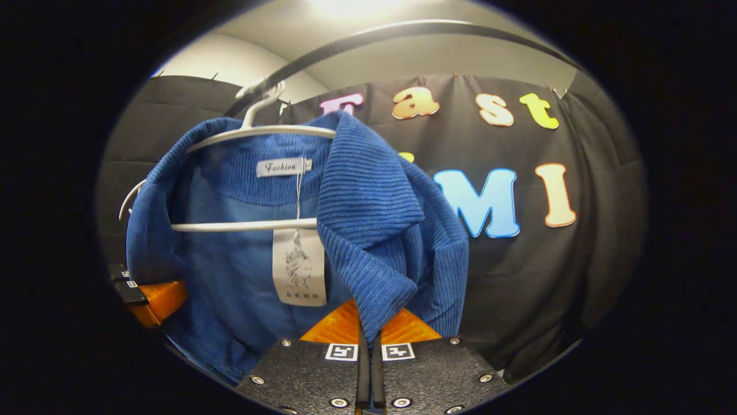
Figure out the depth difference between pixel (x=418, y=105) and the closer paper tag at (x=298, y=265)
No need to be exact.
About 0.60 m.
Figure out the depth difference between pixel (x=326, y=85) and the closer pixel (x=424, y=112)
No need to be exact.
About 1.49 m.
Figure out the depth difference between pixel (x=511, y=281) and the closer pixel (x=329, y=324)
No need to be exact.
About 0.46 m.
Checking: how far is pixel (x=496, y=154) from my camera right now? No need to be exact.
About 0.61 m.
Give me the range from the camera to pixel (x=472, y=221). No need to be exact.
About 0.64 m.
